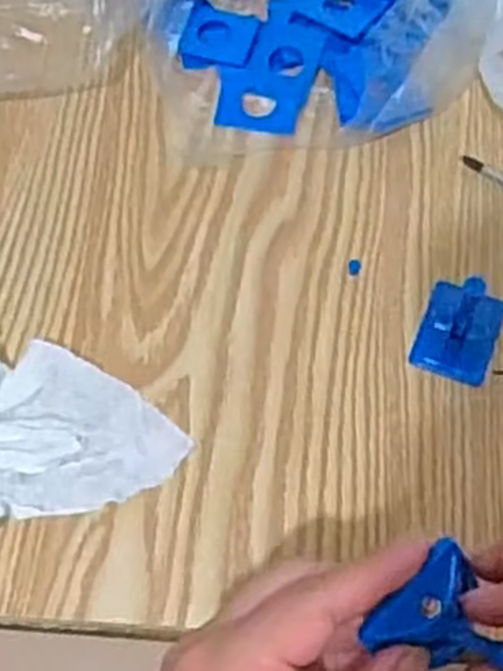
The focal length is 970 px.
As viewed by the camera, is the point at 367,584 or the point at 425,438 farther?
the point at 425,438

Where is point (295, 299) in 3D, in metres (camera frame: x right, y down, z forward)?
(0.020, -0.017, 0.444)

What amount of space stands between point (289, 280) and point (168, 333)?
0.061 metres

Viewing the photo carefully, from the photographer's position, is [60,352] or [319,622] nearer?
[319,622]

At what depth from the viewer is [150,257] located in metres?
0.456

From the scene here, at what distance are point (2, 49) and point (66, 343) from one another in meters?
0.175

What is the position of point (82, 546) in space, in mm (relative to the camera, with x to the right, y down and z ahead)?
(-69, 86, 400)

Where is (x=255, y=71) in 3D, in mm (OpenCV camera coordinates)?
(2, -136, 497)

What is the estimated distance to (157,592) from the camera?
1.283 feet

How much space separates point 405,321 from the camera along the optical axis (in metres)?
0.436

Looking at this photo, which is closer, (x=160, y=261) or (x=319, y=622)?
(x=319, y=622)

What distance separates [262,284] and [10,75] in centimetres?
17.9

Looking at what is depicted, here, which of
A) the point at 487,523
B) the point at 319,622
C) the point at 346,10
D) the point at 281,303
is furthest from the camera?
the point at 346,10

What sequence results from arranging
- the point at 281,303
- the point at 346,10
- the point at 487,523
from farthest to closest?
the point at 346,10, the point at 281,303, the point at 487,523

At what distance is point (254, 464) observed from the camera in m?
0.410

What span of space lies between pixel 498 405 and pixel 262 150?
17.2 cm

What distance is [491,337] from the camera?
1.370 ft

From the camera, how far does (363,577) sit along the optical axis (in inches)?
11.70

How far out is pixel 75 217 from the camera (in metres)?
0.469

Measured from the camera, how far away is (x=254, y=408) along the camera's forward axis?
0.422 metres

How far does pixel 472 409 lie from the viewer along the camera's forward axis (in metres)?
0.417

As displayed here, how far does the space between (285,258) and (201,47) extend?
0.429 ft

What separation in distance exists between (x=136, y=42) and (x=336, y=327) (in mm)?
191
